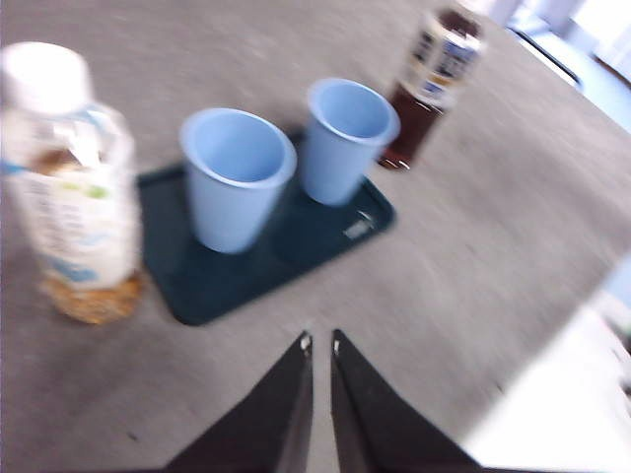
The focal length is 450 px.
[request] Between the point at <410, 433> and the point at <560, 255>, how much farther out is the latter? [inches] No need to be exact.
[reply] Seen from the camera, the point at <560, 255> lies further off than the point at <410, 433> by about 19 inches.
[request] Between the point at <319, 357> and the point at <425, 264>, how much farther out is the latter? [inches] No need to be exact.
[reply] Seen from the camera, the point at <425, 264> lies further off than the point at <319, 357> by about 4 inches.
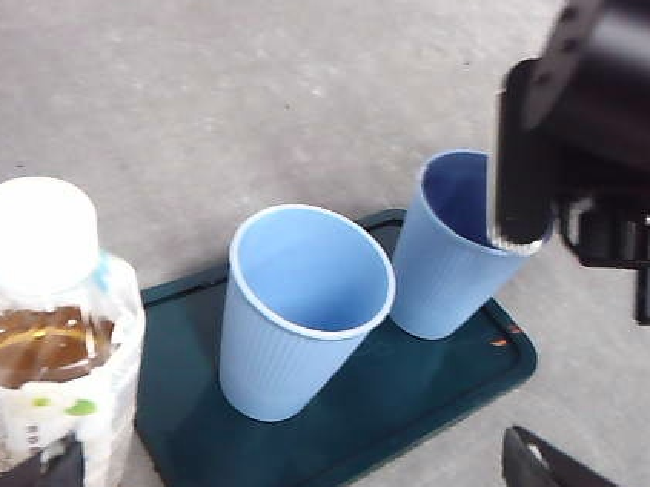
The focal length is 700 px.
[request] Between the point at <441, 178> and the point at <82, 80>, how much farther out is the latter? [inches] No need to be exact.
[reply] Seen from the camera, the point at <82, 80> lies further off than the point at <441, 178> by about 5 inches.
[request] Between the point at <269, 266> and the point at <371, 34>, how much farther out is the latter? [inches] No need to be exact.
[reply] Seen from the camera, the point at <371, 34> lies further off than the point at <269, 266> by about 13 inches.
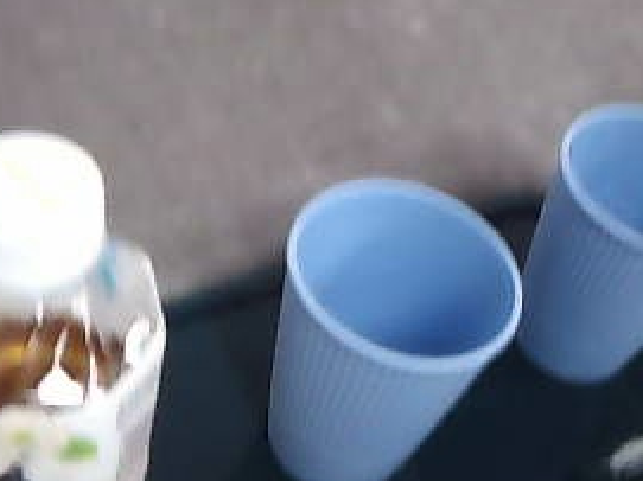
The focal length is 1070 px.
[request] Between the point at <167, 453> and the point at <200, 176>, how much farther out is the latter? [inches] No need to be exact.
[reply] Seen from the camera, the point at <200, 176> lies further off than the point at <167, 453> by about 4 inches.
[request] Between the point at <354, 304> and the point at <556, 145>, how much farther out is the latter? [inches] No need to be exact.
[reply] Seen from the camera, the point at <556, 145> lies further off than the point at <354, 304> by about 7 inches.
